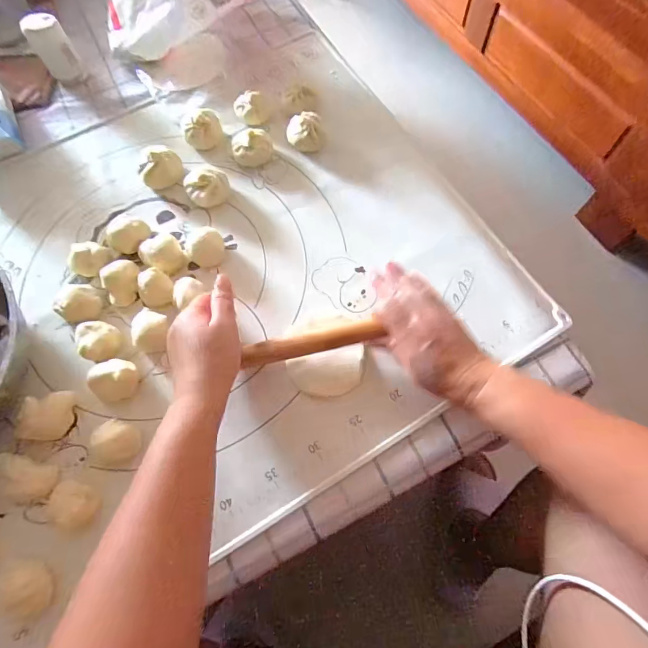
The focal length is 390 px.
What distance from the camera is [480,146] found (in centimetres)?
122.4

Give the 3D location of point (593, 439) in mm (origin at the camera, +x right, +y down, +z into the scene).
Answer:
(200, 86, 289)

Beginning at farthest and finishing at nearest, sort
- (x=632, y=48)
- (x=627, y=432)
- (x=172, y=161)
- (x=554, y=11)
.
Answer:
(x=554, y=11) > (x=632, y=48) > (x=172, y=161) > (x=627, y=432)

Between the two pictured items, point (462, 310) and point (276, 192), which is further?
point (276, 192)

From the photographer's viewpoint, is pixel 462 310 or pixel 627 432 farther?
pixel 462 310

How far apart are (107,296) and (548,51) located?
1094mm

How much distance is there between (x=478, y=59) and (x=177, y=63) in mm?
893

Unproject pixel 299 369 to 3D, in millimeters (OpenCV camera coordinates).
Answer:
(-26, 49, 422)

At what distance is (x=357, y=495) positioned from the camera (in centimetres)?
38.0

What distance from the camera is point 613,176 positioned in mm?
909

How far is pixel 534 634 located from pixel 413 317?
32.4 cm

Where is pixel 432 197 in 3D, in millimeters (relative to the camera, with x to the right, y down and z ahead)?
(142, -166, 510)

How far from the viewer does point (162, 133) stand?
21.85 inches

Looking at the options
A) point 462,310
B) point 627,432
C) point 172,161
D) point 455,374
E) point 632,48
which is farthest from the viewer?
point 632,48

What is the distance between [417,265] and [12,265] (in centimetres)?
50.7

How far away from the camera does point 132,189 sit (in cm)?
52.2

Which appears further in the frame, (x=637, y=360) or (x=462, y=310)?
(x=637, y=360)

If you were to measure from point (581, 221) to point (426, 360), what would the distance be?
0.949 meters

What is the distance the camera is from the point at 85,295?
0.446 metres

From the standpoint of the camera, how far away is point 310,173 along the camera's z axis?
52.1 cm

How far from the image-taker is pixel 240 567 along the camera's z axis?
36.2cm

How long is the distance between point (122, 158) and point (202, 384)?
15.51 inches

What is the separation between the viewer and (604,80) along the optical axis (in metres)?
0.837
